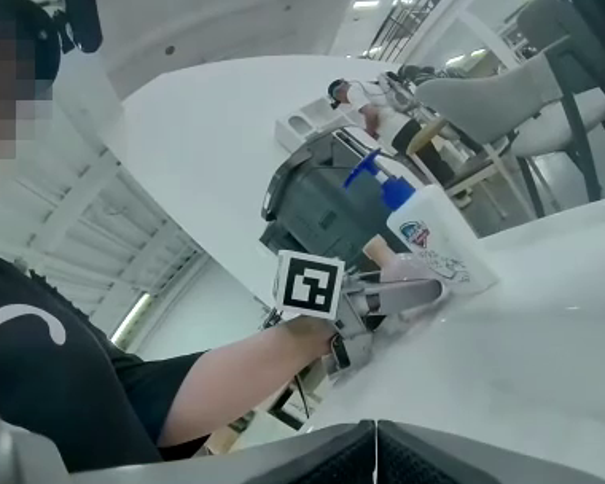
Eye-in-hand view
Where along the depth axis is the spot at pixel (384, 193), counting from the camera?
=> Roughly 220 mm.
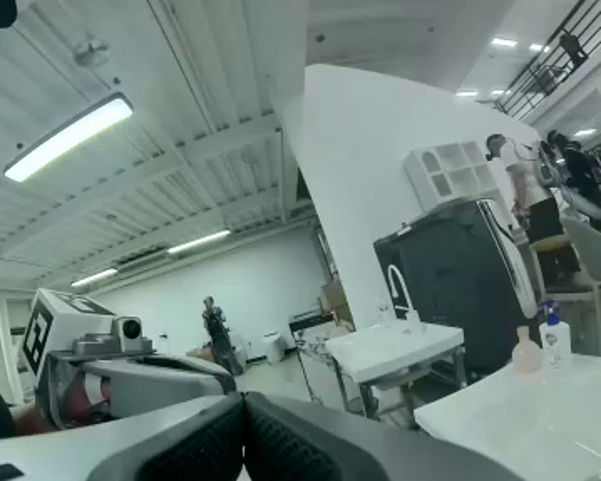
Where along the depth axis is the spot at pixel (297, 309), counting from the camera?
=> Roughly 4401 mm.
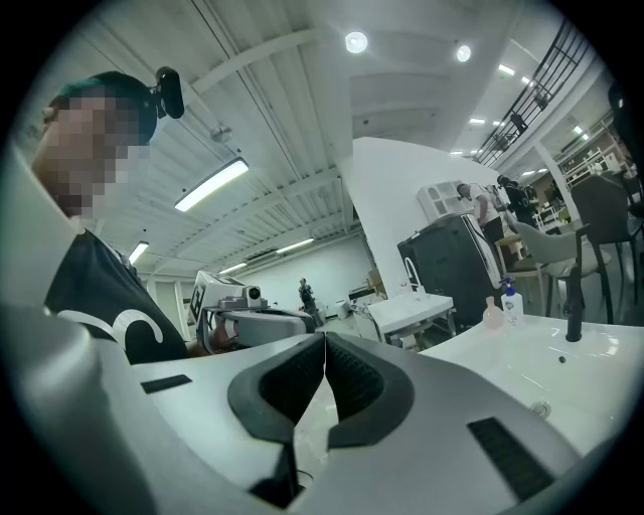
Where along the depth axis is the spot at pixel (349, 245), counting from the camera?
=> Roughly 4574 mm.
